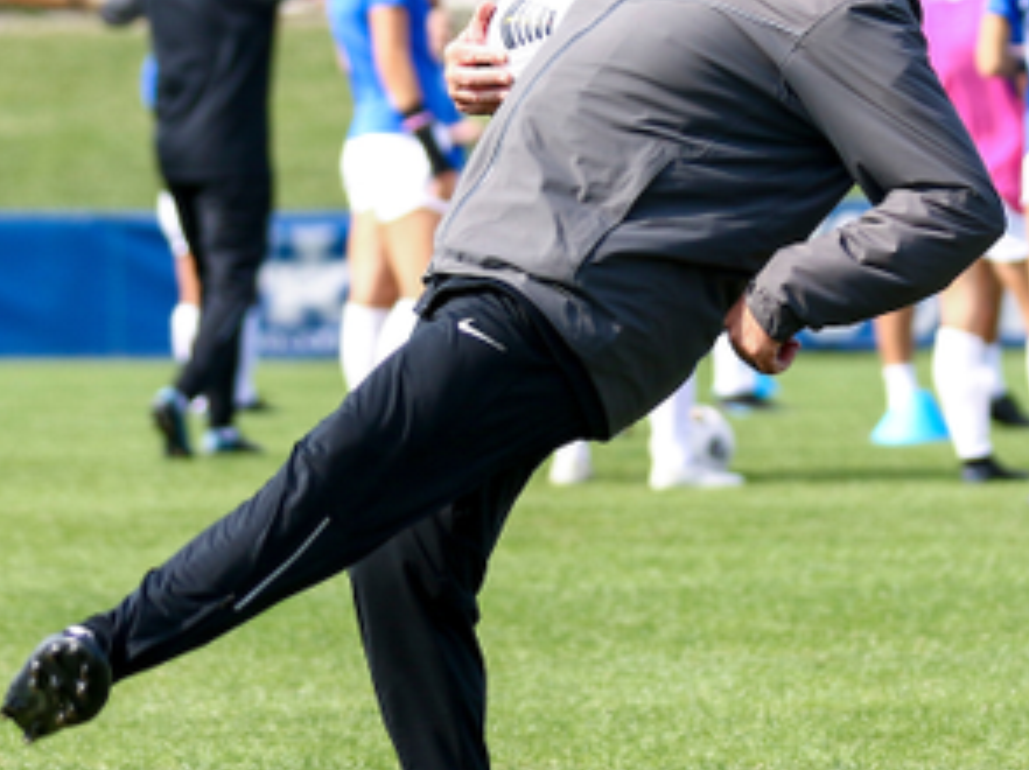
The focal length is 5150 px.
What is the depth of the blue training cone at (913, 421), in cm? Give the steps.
Edge pixels: (870, 435), (948, 435)
Actual size ≈ 35.8 cm
Size in the image = 948 − 870 = 78 px
Depth = focal length × actual size / size in the image = 5150 × 35.8 / 78 = 2363.7 cm
